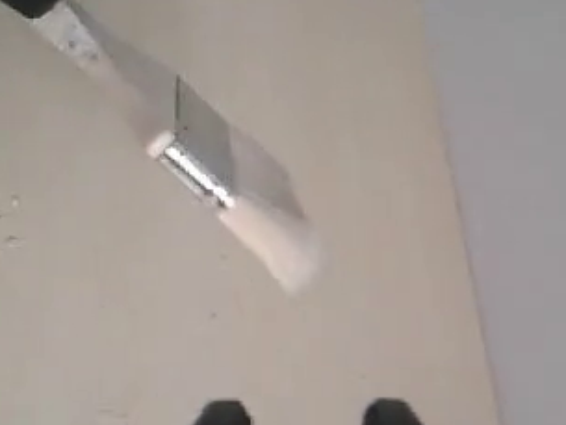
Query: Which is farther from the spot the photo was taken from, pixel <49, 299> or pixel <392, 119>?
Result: Pixel <392, 119>.
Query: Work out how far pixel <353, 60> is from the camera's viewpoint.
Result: Roughly 69.3 centimeters.
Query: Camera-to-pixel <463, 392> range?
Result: Roughly 59.0 centimeters.
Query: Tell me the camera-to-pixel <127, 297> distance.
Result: Roughly 44.3 centimeters.
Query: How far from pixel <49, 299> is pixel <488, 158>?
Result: Roughly 38.6 centimeters.
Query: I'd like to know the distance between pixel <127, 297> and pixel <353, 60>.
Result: Roughly 32.2 centimeters.
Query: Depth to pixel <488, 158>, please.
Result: Roughly 68.6 centimeters.
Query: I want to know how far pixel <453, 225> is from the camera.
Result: Roughly 67.8 centimeters.
